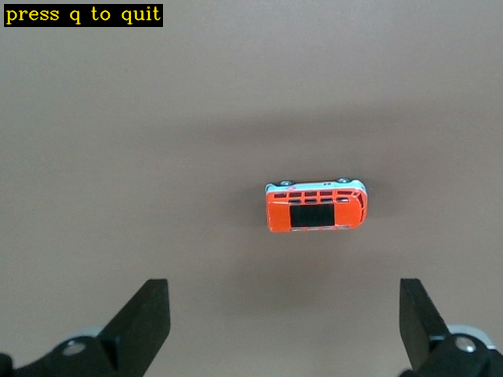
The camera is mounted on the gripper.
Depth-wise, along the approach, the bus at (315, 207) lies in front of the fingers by 28.1 cm.
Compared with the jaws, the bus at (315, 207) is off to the right.
